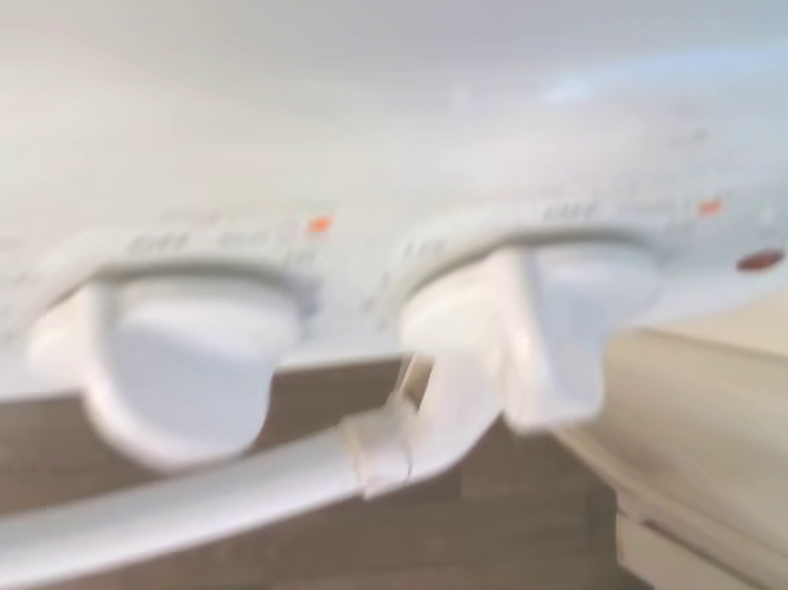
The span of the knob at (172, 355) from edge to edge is 45 mm.
